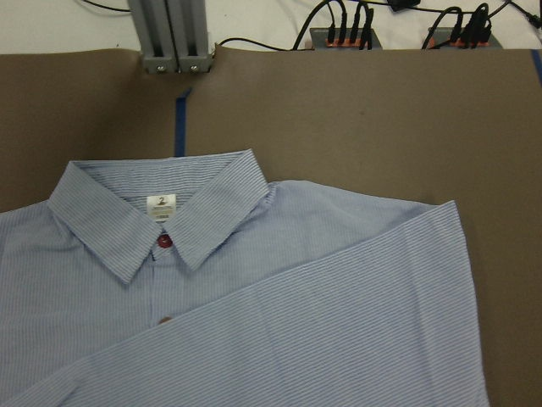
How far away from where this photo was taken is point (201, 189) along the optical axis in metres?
0.362

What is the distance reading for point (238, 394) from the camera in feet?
1.021

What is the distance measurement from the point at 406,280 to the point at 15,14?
61.1 cm

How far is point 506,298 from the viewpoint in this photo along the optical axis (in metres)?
0.353

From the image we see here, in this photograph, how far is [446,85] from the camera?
1.399 feet

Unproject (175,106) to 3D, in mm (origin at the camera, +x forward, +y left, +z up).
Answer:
(391, 96, 96)

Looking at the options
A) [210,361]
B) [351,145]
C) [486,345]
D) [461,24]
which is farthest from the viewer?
[461,24]

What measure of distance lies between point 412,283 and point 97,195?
0.965ft

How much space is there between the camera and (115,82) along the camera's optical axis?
39.4 cm

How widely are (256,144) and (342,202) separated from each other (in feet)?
0.332

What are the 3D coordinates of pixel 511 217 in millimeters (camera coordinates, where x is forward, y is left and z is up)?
(380, -233, -15)

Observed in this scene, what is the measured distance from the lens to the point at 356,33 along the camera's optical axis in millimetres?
515

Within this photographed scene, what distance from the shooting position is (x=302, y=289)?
0.342 m

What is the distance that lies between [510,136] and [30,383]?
49.8 centimetres

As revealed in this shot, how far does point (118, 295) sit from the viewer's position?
329mm

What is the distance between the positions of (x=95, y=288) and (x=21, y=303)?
0.193 ft

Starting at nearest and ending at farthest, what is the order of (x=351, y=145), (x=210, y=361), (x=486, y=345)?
(x=210, y=361), (x=486, y=345), (x=351, y=145)

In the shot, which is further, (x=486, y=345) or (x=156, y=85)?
(x=156, y=85)

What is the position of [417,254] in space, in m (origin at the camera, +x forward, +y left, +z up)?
(0.360, -0.134, -0.048)

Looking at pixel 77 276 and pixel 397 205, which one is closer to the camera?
pixel 77 276

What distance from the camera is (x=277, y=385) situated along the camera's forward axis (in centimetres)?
31.5

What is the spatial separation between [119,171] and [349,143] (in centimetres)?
22.3

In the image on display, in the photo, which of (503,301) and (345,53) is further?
(345,53)
